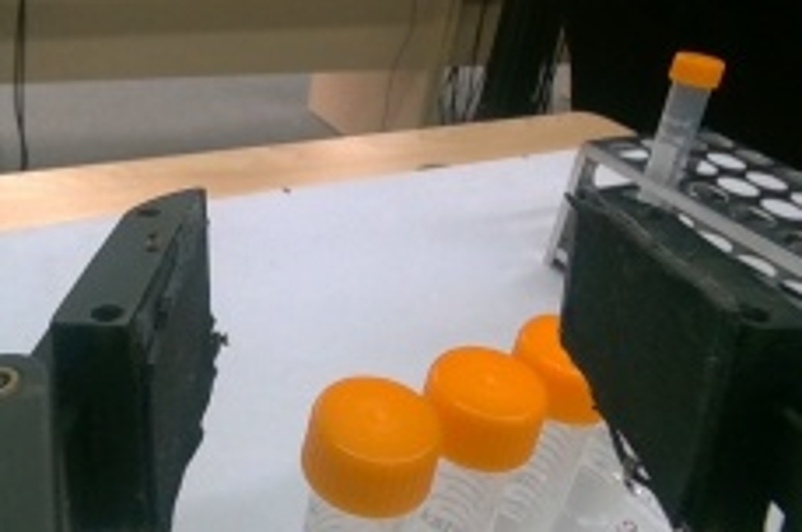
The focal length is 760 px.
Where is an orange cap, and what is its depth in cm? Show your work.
Pixel: (369, 449)
Edges: (356, 511), (389, 378)
Apparent span = √((389 − 356)² + (511 − 378)²) = 137 px
True span ≈ 2.1 cm
Depth = focal length × true span / apparent span = 760 × 2.1 / 137 = 11.6 cm
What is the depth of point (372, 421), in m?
0.116
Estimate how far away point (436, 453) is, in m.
0.116
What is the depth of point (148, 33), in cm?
155.5
